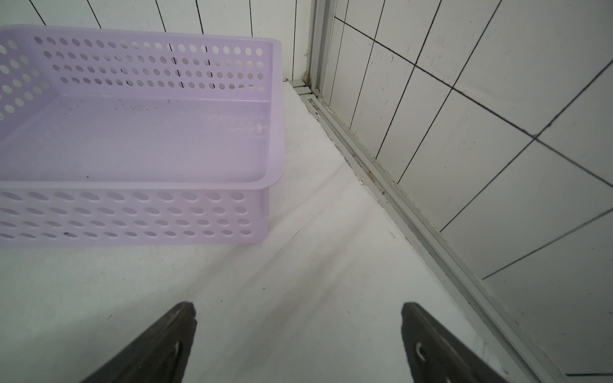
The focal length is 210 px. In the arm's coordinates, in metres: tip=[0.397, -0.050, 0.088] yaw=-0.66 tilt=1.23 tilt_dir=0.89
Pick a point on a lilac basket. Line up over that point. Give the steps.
Lilac basket: pixel (141, 120)
Where the gripper would land: (293, 348)
Offset right in the picture: about -0.218 m
Offset up in the picture: about 0.242 m
Picture right, in the arm's axes = (cos(yaw), sin(yaw)) = (cos(-0.66), sin(-0.66)) = (0.790, -0.613)
Picture up, in the arm's axes = (-sin(yaw), cos(yaw)) = (0.613, 0.790)
Move = offset right * picture right + offset up * picture up = -0.218 * (0.790, -0.613) + 0.242 * (0.613, 0.790) = (-0.024, 0.325) m
Goal = tip + move = (0.397, -0.050) + (-0.024, 0.325) = (0.373, 0.275) m
Distance to move = sqrt((-0.024)^2 + 0.325^2) = 0.326 m
Lined up before the move (within 0.02 m)? 0.326 >= 0.02, so no
